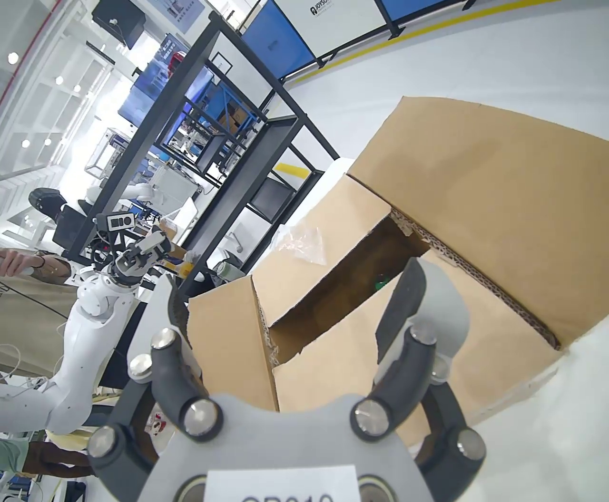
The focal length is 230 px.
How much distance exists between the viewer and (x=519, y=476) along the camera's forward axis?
0.197 metres

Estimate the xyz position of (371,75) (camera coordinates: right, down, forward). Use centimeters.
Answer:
(73.9, -170.7, 204.6)

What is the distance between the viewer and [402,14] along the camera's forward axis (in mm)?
1908

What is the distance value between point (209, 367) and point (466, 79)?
6.245ft

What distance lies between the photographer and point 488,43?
4.009 feet

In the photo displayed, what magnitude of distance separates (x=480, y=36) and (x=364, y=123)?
2.998 ft

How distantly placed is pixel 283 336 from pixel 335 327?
107mm

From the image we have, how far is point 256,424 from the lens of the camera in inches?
2.42

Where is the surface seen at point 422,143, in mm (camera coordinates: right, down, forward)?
(145, -125, 247)

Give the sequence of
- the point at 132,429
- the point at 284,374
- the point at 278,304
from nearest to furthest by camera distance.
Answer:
the point at 132,429
the point at 284,374
the point at 278,304

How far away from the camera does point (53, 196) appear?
3.904 ft

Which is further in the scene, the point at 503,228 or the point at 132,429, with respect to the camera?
the point at 503,228

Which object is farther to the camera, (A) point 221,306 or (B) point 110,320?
(B) point 110,320

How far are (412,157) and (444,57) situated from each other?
1.987 meters

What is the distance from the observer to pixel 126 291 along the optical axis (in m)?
0.498

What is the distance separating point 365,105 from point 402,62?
0.478 m

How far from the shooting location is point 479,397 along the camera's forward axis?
0.479 ft

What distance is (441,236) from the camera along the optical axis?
0.655 feet

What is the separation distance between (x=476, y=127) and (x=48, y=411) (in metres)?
0.934

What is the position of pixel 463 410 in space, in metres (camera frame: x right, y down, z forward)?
(0.116, 0.105, 0.149)

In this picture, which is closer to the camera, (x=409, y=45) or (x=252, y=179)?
(x=252, y=179)

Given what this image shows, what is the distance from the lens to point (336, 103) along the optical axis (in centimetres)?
225.9

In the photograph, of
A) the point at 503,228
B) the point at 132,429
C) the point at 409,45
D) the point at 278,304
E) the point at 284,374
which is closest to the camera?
the point at 132,429
